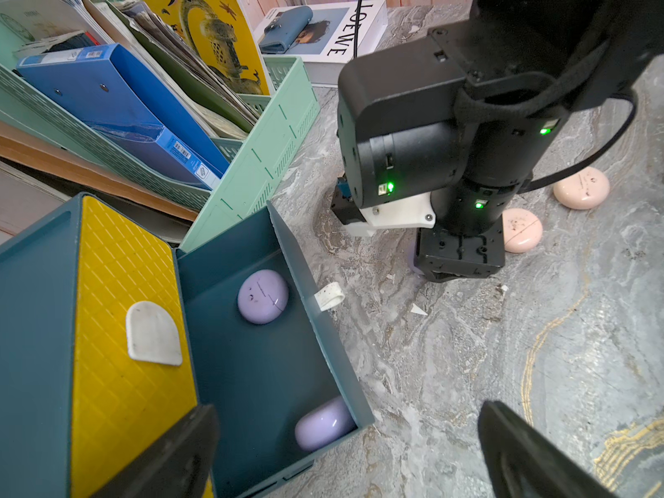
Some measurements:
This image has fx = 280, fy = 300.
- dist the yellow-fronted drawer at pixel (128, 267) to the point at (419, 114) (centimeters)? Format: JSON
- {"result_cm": 19.1}
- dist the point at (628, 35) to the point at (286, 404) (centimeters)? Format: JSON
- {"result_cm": 26.9}
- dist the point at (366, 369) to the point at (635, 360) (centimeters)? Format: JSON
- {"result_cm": 24.2}
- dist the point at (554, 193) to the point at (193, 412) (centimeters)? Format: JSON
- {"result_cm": 38.2}
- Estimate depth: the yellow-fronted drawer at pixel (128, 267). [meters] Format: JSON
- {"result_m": 0.185}
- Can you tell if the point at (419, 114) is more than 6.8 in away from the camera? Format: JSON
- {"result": false}
